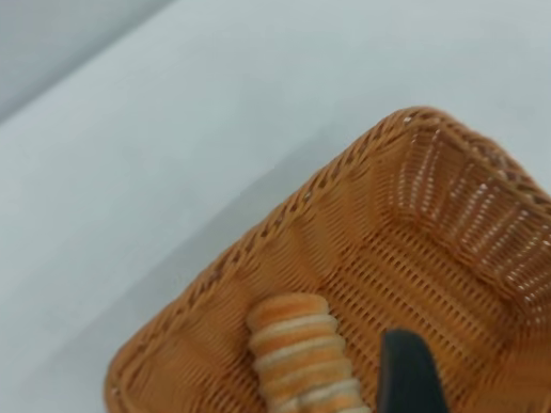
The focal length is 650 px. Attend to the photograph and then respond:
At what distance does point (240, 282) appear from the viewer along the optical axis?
414 millimetres

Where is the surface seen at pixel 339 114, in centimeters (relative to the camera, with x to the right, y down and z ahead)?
(5.5, -8.0, 57.0)

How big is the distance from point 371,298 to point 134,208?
200 millimetres

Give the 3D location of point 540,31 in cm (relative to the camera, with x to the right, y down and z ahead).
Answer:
(24.7, -16.3, 61.7)

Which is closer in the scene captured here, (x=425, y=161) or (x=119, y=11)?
(x=425, y=161)

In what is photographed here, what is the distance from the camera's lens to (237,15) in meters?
0.616

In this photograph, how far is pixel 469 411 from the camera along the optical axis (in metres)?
0.433

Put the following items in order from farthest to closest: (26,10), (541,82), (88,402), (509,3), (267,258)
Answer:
(509,3), (541,82), (26,10), (88,402), (267,258)

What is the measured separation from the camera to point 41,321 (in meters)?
0.479

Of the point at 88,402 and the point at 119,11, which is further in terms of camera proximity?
the point at 119,11

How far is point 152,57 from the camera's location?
1.941 feet

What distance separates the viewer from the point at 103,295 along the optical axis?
1.607 feet

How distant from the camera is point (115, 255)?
505 mm

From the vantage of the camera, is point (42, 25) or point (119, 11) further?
point (119, 11)

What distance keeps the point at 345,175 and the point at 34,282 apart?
0.811ft

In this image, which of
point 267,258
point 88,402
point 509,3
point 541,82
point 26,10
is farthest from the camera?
point 509,3

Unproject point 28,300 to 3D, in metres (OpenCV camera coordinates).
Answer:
(-0.182, 0.070, 0.487)

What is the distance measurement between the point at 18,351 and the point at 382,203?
11.31 inches

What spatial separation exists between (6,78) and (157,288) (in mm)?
227

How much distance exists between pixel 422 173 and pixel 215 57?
228 mm

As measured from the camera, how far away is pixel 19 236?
1.671ft

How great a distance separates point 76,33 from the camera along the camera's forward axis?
1.917ft

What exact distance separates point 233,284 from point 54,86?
0.277 metres
